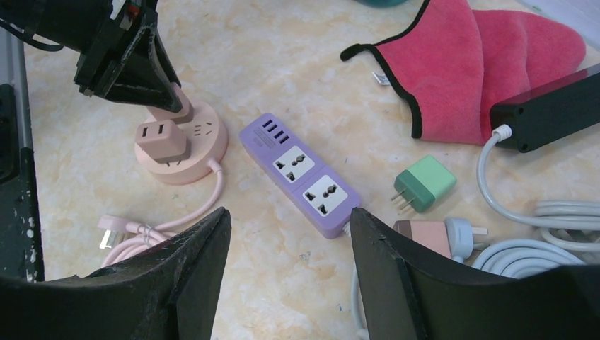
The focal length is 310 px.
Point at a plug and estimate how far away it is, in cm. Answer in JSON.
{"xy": [424, 183], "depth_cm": 29.9}
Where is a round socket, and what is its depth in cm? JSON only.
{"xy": [205, 130], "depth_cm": 36.6}
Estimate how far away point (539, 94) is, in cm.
29.0
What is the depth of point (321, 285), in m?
0.29
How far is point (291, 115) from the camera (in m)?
0.39
